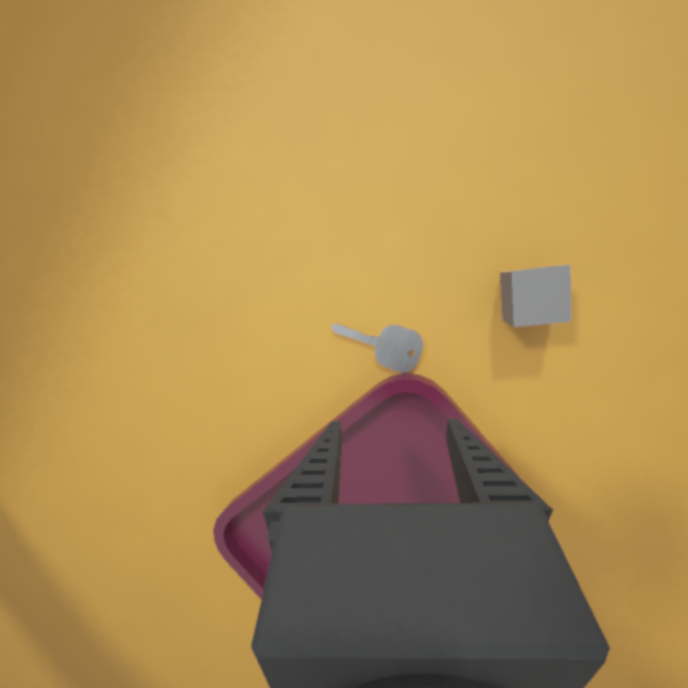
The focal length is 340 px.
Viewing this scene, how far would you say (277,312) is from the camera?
219 mm

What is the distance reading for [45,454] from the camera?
284mm

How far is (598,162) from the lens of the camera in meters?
0.17

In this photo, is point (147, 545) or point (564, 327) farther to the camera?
point (147, 545)

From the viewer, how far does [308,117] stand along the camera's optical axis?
0.19 metres

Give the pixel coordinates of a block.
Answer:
(536, 296)

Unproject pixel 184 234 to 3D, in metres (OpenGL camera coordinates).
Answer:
(-0.099, 0.069, -0.222)

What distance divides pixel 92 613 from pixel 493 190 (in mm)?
454

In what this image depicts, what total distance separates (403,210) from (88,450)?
290 mm

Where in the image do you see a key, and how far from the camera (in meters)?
[389, 345], 0.204 meters

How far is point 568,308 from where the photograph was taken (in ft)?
0.52

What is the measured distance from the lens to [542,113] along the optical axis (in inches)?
6.63

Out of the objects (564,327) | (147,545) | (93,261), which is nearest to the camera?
(564,327)

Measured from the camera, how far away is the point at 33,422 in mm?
280

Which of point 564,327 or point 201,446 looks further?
point 201,446

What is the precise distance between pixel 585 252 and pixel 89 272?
1.005 ft

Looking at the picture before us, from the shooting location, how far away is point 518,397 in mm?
196

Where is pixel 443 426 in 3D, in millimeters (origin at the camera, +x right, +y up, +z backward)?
(61, -50, -206)

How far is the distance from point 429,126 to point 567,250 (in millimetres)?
98
